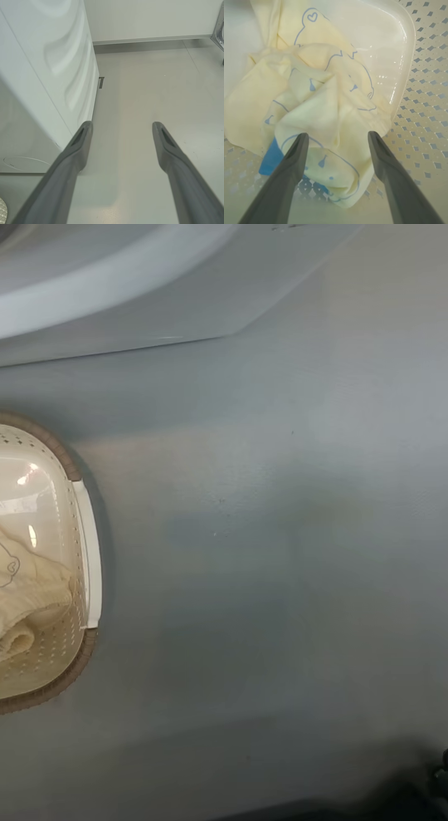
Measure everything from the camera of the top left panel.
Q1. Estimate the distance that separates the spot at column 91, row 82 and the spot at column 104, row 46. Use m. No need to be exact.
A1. Around 0.53 m, point to point.

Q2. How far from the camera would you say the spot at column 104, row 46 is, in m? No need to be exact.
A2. Its depth is about 1.01 m.

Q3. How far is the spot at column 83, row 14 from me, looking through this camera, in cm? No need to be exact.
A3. Estimated at 51 cm.

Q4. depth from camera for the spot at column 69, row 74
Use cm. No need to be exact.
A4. The spot at column 69, row 74 sits about 35 cm away.

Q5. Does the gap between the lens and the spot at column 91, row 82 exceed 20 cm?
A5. Yes

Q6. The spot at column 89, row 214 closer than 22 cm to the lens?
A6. No

